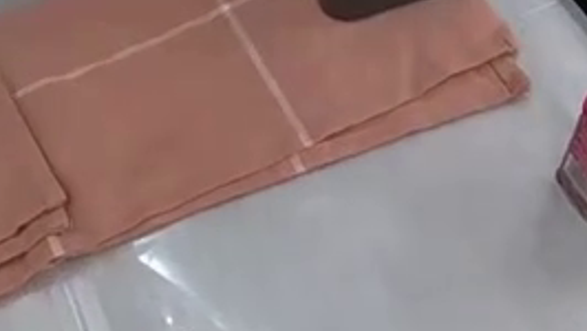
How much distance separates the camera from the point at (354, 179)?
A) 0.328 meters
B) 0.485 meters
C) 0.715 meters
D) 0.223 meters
B)
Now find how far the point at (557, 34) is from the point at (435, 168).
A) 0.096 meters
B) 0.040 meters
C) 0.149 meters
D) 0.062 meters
C)
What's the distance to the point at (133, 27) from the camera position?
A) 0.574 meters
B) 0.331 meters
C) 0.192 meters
A)
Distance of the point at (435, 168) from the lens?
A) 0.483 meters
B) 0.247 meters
A)
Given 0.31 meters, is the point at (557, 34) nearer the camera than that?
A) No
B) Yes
A)
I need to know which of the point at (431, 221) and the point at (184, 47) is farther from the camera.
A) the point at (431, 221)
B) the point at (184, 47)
B)
